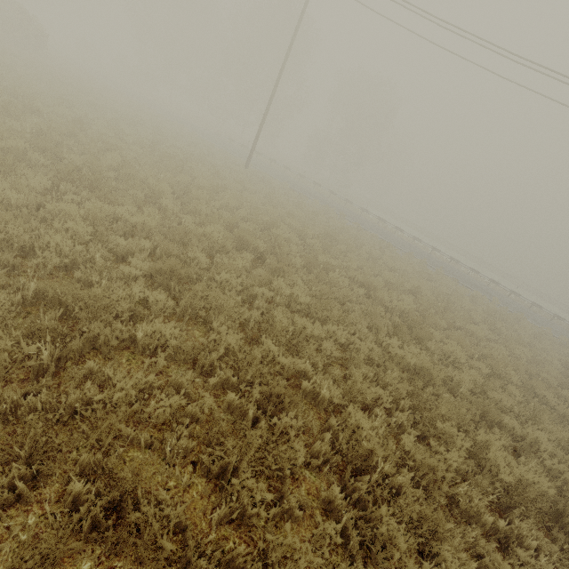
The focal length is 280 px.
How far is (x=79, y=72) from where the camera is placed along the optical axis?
80.9ft

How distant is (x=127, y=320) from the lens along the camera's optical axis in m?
4.39

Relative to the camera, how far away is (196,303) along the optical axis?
5.11 metres

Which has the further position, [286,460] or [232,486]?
[286,460]

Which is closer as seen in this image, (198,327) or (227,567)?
(227,567)

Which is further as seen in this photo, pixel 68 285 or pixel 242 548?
pixel 68 285

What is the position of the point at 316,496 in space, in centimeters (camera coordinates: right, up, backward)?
(39, -263, -353)

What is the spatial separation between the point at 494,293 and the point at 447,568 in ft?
85.1

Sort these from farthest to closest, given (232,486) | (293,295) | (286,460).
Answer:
(293,295), (286,460), (232,486)

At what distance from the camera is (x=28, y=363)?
3025mm

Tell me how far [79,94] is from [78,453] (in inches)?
841

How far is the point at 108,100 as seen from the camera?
19688mm

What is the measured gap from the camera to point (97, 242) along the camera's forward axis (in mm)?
5539

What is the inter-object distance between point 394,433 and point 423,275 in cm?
1385

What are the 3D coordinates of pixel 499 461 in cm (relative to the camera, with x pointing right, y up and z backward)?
(360, -298, -477)

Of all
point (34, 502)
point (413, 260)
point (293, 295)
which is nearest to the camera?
point (34, 502)

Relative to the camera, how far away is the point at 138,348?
4043 millimetres

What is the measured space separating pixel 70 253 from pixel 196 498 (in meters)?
4.30

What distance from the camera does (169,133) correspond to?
1969 cm

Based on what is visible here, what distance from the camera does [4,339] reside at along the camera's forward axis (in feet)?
9.63

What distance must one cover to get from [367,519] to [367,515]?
20 cm

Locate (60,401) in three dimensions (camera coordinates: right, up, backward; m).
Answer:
(-2.50, -1.30, -3.16)
